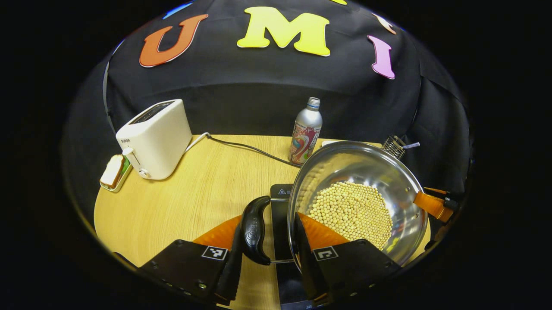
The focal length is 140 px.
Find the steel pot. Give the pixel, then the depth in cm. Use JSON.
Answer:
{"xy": [366, 168], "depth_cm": 21.3}

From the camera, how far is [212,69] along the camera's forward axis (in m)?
0.352

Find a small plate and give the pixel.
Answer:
(120, 185)

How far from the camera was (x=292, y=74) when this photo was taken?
1.345ft

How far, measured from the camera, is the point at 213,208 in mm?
225

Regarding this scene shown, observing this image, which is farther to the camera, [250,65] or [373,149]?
[250,65]

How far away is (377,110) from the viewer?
491 millimetres

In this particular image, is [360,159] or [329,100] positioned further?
[329,100]

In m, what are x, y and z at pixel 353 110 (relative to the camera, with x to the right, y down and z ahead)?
(0.346, -0.242, 0.510)

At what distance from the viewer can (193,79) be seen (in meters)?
0.354

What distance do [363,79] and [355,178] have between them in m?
0.519

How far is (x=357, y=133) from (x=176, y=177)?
29.05 inches

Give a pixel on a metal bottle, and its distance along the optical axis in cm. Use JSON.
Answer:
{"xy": [305, 131], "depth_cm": 27.5}

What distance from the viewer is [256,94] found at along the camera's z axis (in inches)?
17.60

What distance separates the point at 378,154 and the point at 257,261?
0.814 ft

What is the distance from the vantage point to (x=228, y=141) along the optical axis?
0.396 meters

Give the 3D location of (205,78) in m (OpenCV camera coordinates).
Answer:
(-0.248, -0.323, 0.367)

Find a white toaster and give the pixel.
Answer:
[155, 137]

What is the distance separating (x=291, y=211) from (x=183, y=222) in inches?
8.39

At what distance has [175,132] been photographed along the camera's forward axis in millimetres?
277

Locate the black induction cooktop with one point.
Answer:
(279,206)

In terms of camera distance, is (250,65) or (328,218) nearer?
(328,218)
